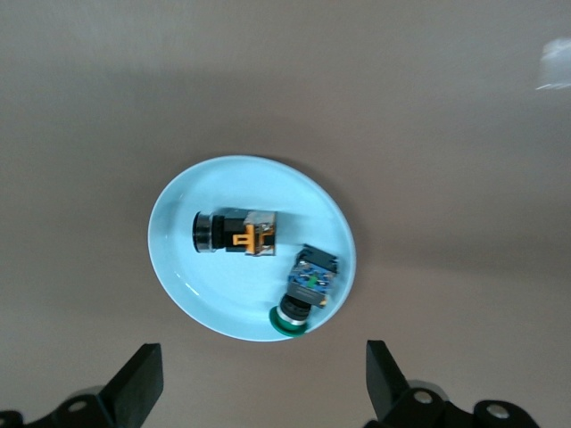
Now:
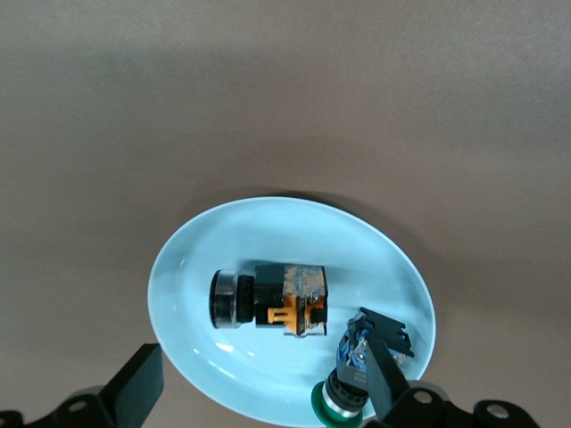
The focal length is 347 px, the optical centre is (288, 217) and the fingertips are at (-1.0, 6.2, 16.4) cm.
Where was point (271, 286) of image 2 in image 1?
[236, 219]
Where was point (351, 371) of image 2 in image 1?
[294, 286]
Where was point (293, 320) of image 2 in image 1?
[251, 243]
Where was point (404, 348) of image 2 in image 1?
[332, 268]
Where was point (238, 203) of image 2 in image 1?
[217, 160]
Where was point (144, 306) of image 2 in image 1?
[144, 246]
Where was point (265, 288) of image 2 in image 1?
[232, 220]
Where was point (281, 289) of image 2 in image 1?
[242, 220]
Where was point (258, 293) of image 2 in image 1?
[226, 223]
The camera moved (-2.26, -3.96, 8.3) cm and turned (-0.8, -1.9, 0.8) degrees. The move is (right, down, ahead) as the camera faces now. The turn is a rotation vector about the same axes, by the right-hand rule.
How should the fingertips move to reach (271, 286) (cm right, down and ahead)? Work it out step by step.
Match in image 1: (236, 219)
Lens distortion: small
With the camera's turn undone = (236, 219) rotated by (0.8, 1.9, -0.8) degrees = (248, 215)
Parallax in y = 215 − 286 = -71 px
Pixels from centre = 215 − 217 = -2 px
Depth = (focal length × move down − pixels from centre × move ahead) / parallax = (347 × (-3.96) − (-2) × 8.3) / (-71) = (-1374.12 − (-16.6)) / (-71) = -1357.52 / (-71) = 19.1 cm
Right of the camera = (x − centre x) × depth / focal length = (271 − 288) × 19.1 / 347 = -0.9 cm
Down from the camera = (y − centre y) × depth / focal length = (286 − 217) × 19.1 / 347 = 3.8 cm
From the fingertips = (right, down, depth) − fingertips = (-0.9, 3.8, 19.1) − (-1.0, 6.2, 16.4) = (0.1, -2.4, 2.7) cm
Between the fingers? no
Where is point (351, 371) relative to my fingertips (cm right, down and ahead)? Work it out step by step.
Match in image 1: (294, 286)
Lens distortion: small
With the camera's turn undone = (294, 286) rotated by (0.8, 1.9, -0.8) degrees = (306, 281)
Parallax in y = 281 − 371 = -90 px
Pixels from centre = 281 − 217 = 64 px
Depth = (focal length × move down − pixels from centre × move ahead) / parallax = (347 × (-3.96) − 64 × 8.3) / (-90) = (-1374.12 − 531.2) / (-90) = -1905.32 / (-90) = 21.2 cm
Right of the camera = (x − centre x) × depth / focal length = (351 − 288) × 21.2 / 347 = 3.8 cm
Down from the camera = (y − centre y) × depth / focal length = (371 − 217) × 21.2 / 347 = 9.4 cm
From the fingertips = (right, down, depth) − fingertips = (3.8, 9.4, 21.2) − (-1.0, 6.2, 16.4) = (4.8, 3.2, 4.8) cm
Between the fingers? no
